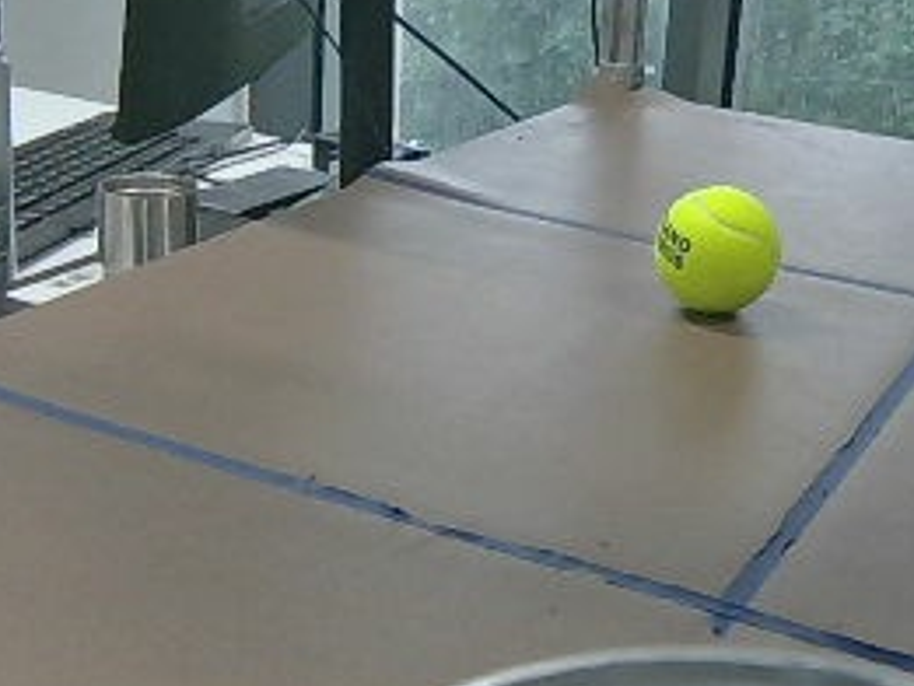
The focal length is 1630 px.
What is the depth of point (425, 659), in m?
0.528
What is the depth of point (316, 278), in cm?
88.6
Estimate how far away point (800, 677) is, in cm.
53.6
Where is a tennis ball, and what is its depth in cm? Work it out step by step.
Position in the image: (716, 236)
Opposite edges: (717, 187), (717, 313)
Size in the image = 313 − 187 = 126 px
Actual size ≈ 6.7 cm
Depth = focal length × actual size / size in the image = 1630 × 6.7 / 126 = 86.7 cm
